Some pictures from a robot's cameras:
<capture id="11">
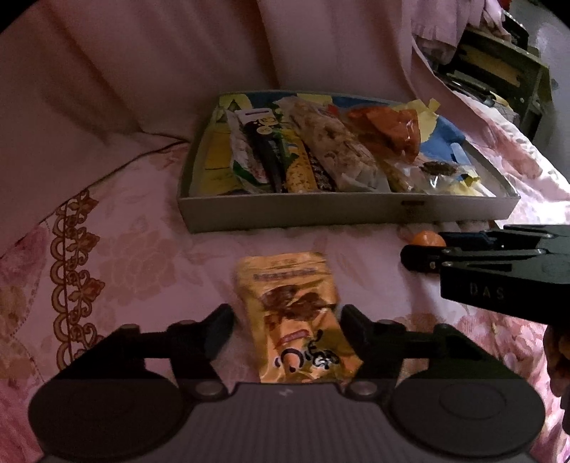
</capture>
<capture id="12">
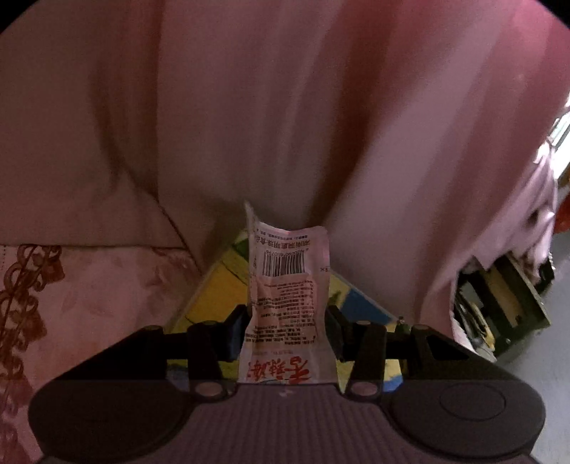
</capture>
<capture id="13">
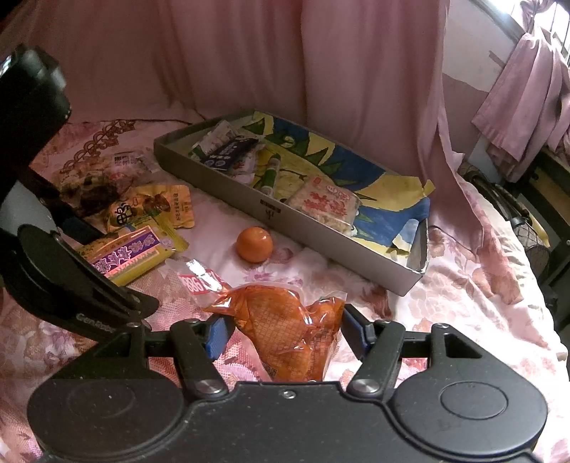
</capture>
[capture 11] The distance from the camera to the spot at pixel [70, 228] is 18 cm.
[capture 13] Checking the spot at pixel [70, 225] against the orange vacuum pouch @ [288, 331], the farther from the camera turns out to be the spot at pixel [70, 225].
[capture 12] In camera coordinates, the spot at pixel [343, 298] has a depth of 36 cm.
